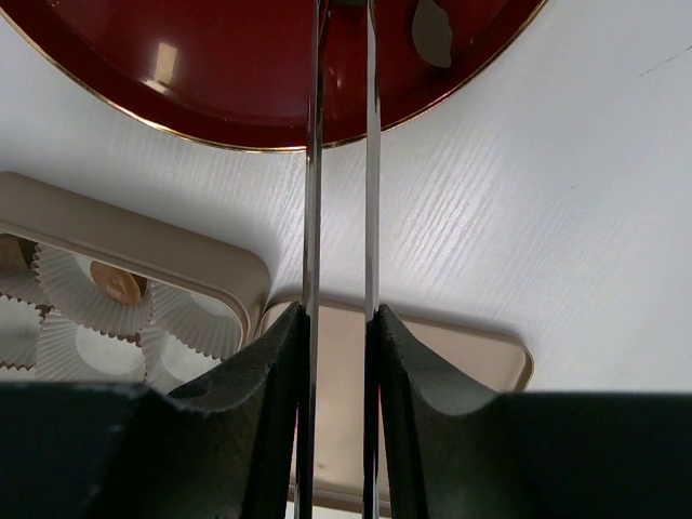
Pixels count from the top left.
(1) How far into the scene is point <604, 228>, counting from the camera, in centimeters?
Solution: 25.2 cm.
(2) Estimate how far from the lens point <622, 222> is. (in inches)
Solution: 9.9 in.
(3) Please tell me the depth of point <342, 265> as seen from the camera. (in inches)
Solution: 10.5 in.
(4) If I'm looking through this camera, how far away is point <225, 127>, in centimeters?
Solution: 22.2 cm.
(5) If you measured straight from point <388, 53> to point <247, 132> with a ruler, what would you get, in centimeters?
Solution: 8.3 cm.
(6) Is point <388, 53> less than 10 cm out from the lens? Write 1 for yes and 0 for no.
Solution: 0
